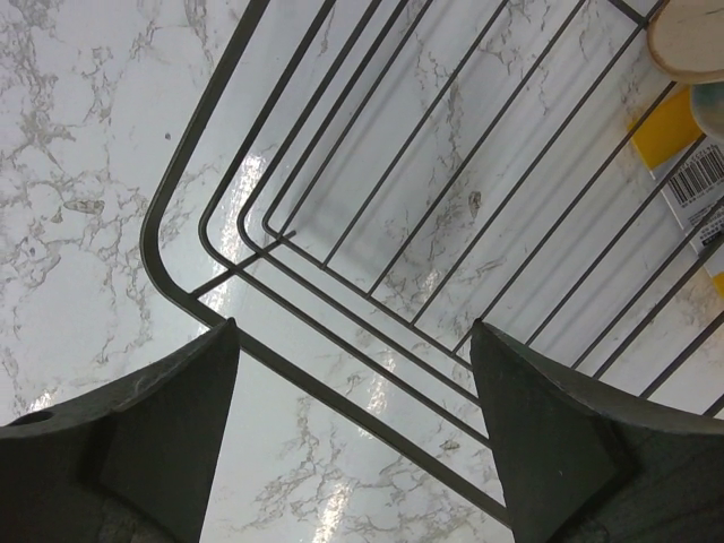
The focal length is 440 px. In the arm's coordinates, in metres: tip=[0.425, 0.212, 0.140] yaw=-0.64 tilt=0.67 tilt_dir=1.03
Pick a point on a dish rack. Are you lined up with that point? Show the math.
Dish rack: at (341, 238)
Going straight down, the gripper lands at: (371, 266)
Gap right in the picture: about -0.018 m
Gap up in the picture: about 0.018 m
Picture right, in the arm's axes = (cos(yaw), sin(yaw)) = (cos(-0.64), sin(-0.64)) = (0.802, -0.597)
Picture up, in the arm's axes = (-sin(yaw), cos(yaw)) = (0.597, 0.802)
Move = gap right * picture right + gap up * picture up = -0.018 * (0.802, -0.597) + 0.018 * (0.597, 0.802) = (-0.004, 0.025) m
Goal = tip + move = (0.425, 0.212) + (-0.004, 0.025) = (0.421, 0.237) m
Distance to move = sqrt((-0.004)^2 + 0.025^2) = 0.025 m
Lined up (within 0.02 m)? 0.025 >= 0.02, so no
